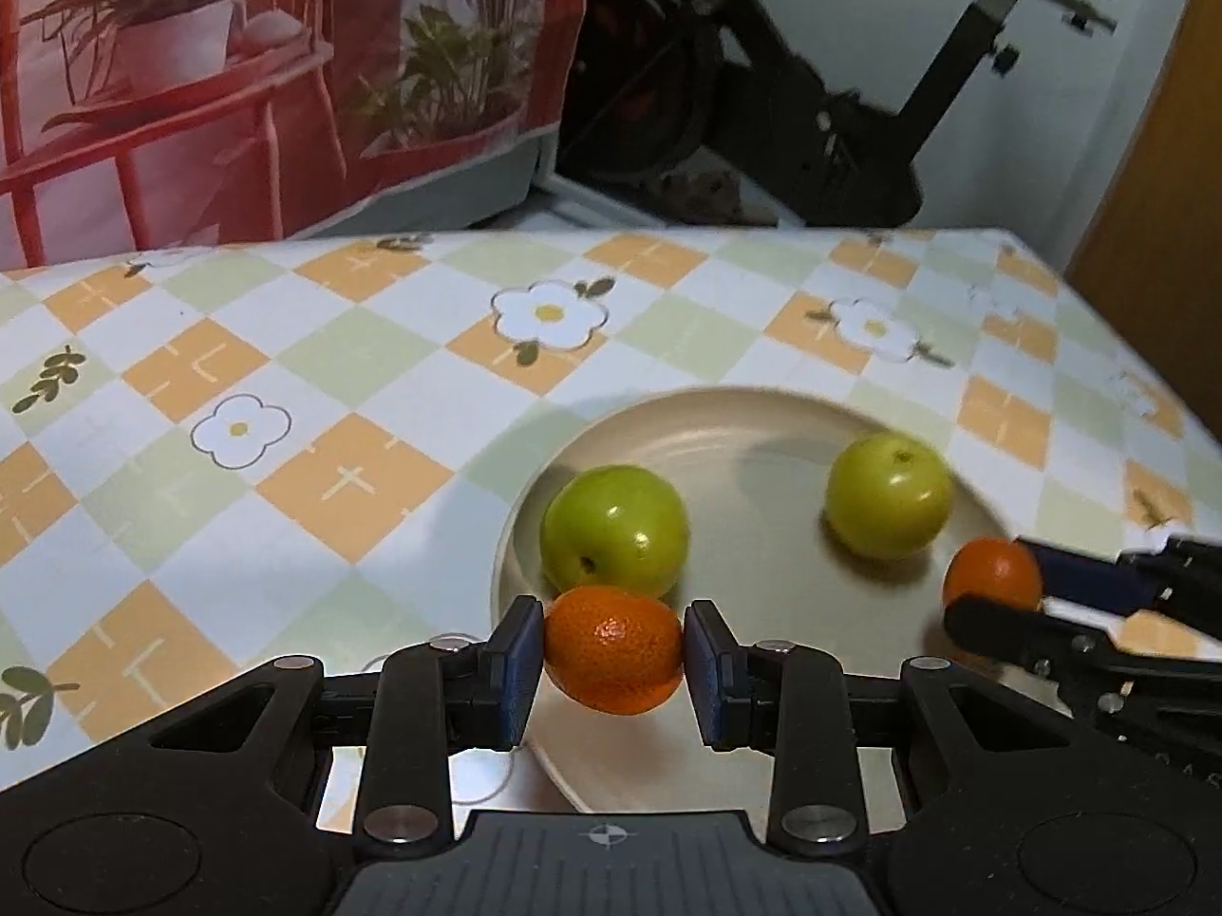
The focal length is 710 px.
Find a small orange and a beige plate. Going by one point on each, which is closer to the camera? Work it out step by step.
Small orange: at (611, 643), depth ≈ 14.3 cm
Beige plate: at (747, 458), depth ≈ 28.1 cm
Compare the depths: 14.3 < 28.1
Closer to the camera: small orange
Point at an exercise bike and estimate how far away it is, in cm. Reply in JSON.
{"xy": [652, 90], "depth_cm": 116.9}
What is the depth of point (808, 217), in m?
1.175
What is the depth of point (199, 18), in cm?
55.4
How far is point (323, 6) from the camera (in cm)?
67.8
